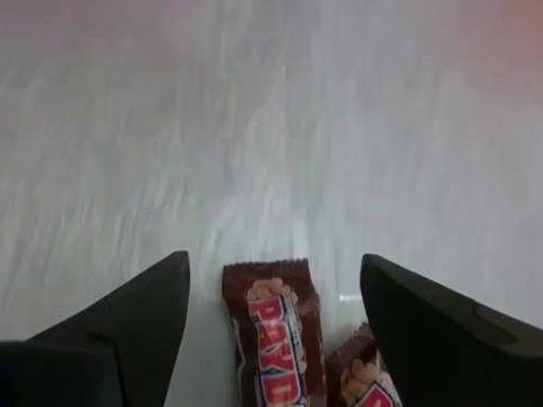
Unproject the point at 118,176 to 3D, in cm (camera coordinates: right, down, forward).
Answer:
(-7.5, -1.3, 17.2)

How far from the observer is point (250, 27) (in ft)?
0.701

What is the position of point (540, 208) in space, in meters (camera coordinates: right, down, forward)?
(0.138, 0.003, 0.199)

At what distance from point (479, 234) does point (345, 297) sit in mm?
77

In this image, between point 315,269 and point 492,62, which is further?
point 492,62

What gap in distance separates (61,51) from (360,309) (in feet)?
0.669

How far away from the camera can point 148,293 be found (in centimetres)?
7.5

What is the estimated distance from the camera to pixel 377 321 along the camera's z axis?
0.096 m

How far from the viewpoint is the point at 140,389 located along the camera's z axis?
68 millimetres

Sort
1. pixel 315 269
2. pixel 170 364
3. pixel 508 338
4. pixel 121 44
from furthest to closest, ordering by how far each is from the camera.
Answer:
pixel 121 44 > pixel 315 269 > pixel 170 364 > pixel 508 338

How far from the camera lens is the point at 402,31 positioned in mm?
228

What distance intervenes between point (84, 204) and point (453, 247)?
178 millimetres

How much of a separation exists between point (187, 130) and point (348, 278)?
108 millimetres

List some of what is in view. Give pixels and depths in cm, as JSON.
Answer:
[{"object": "brown candy bar", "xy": [269, 332], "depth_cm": 13.7}]

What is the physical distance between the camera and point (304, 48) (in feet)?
0.701

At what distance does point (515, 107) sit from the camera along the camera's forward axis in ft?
0.719

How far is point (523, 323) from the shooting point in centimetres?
7.0

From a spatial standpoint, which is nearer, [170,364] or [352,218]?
[170,364]
